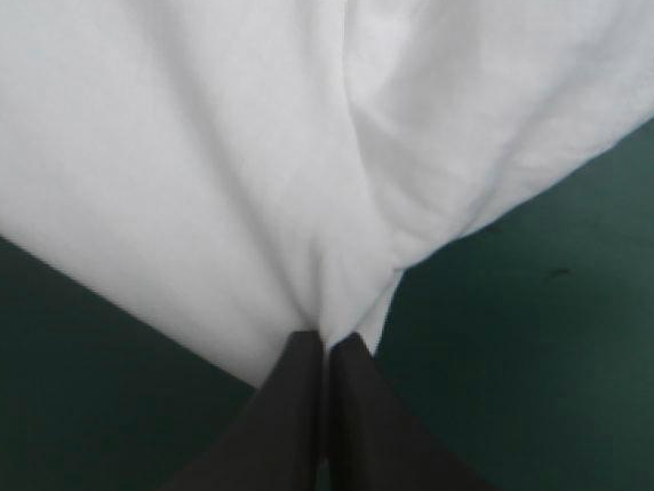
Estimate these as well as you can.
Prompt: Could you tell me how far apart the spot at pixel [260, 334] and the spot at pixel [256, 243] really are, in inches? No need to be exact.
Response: 1 inch

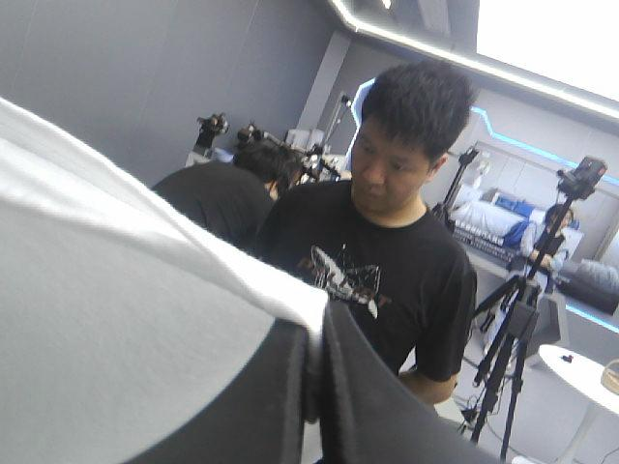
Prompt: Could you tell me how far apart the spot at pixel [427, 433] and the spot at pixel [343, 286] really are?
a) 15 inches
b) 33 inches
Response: b

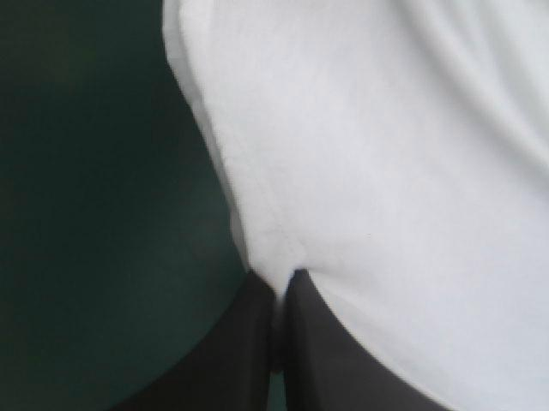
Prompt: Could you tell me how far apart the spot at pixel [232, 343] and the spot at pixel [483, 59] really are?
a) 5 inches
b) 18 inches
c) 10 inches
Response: c

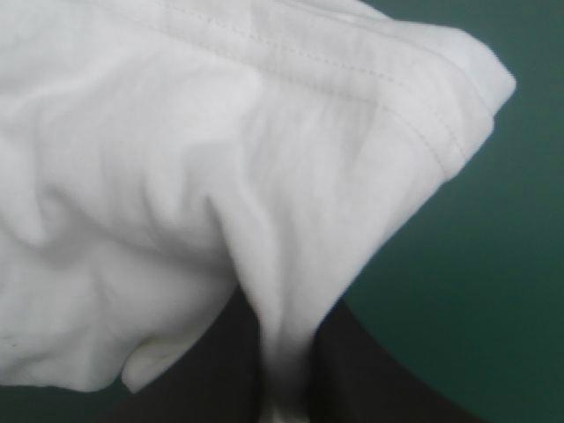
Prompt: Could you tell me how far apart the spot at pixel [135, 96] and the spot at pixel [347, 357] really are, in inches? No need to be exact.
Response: 4 inches

